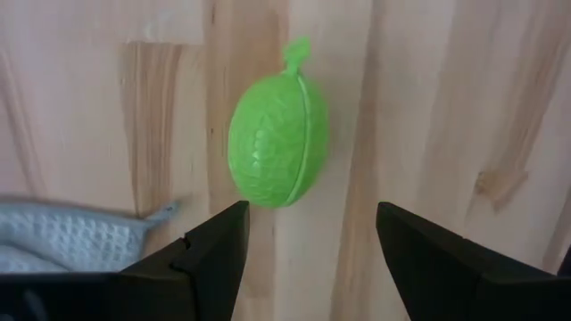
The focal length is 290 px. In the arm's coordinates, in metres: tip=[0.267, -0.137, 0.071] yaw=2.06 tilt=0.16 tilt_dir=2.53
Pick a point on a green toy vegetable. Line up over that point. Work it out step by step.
Green toy vegetable: pixel (278, 139)
Where the gripper would land: (292, 172)
Error right in the image ≈ -0.008 m
Error up in the image ≈ 0.018 m
Image right, in the arm's axes = (cos(yaw), sin(yaw)) = (cos(2.06), sin(2.06)) = (-0.470, 0.883)
Image up, in the arm's axes = (-sin(yaw), cos(yaw)) = (-0.883, -0.470)
Move = error right * image right + error up * image up = -0.008 * (-0.470, 0.883) + 0.018 * (-0.883, -0.470) = (-0.012, -0.016) m
Goal = tip + move = (0.267, -0.137) + (-0.012, -0.016) = (0.255, -0.153) m
Length of the move = sqrt((-0.012)^2 + (-0.016)^2) = 0.02000 m
Already lined up (within 0.02 m)? 0.02000 >= 0.02, so no
